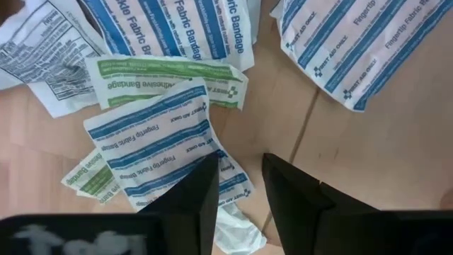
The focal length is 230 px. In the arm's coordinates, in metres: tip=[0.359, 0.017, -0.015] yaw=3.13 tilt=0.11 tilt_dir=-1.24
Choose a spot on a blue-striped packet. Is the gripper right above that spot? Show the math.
Blue-striped packet: pixel (153, 142)
Spot straight below the gripper: (246, 166)
Error right in the picture: about -0.038 m
Error up in the picture: about 0.016 m
Picture right, in the arm's axes = (cos(yaw), sin(yaw)) = (cos(3.13), sin(3.13)) = (-1.000, 0.012)
Picture up, in the arm's axes = (-sin(yaw), cos(yaw)) = (-0.012, -1.000)
Move = error right * picture right + error up * picture up = -0.038 * (-1.000, 0.012) + 0.016 * (-0.012, -1.000) = (0.038, -0.016) m
Target = tip + move = (0.359, 0.017) + (0.038, -0.016) = (0.397, 0.001) m
Length of the move = sqrt(0.038^2 + (-0.016)^2) = 0.041 m
Lined up (within 0.02 m)? 0.041 >= 0.02, so no
